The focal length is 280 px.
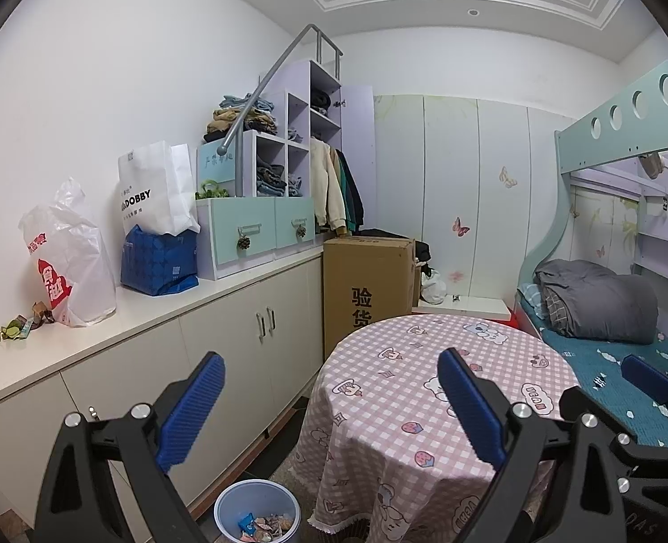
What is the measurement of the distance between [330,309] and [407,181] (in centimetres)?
108.1

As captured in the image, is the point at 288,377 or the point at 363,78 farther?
the point at 363,78

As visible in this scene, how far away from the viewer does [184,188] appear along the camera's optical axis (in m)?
0.789

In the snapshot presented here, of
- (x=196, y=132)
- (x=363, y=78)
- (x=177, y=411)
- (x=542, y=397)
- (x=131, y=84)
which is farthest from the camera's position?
(x=363, y=78)

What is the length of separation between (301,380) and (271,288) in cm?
59.8

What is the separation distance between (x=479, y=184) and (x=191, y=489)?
2297mm

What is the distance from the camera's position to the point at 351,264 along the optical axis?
1.391 metres

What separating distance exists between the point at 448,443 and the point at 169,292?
2.833ft

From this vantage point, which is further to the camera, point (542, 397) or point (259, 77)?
point (259, 77)

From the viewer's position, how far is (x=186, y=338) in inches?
27.20

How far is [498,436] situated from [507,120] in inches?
85.48

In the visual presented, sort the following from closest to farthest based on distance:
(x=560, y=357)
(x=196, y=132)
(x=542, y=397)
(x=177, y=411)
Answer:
1. (x=177, y=411)
2. (x=542, y=397)
3. (x=560, y=357)
4. (x=196, y=132)

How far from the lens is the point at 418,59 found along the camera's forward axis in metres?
1.588

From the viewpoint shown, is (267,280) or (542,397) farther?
(267,280)

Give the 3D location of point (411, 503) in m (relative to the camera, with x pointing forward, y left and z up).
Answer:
(0.273, -0.111, -0.324)

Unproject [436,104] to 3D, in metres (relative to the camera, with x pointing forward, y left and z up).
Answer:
(1.642, -0.753, 1.222)

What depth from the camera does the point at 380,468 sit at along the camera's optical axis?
0.325m

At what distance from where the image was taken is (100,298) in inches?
21.35

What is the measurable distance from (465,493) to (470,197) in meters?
1.851

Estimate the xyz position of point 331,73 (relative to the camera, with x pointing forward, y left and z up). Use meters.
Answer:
(1.791, 0.011, 1.592)

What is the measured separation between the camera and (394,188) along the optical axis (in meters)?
1.906

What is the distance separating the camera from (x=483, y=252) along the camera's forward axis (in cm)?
176.7

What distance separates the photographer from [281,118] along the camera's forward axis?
4.029 ft
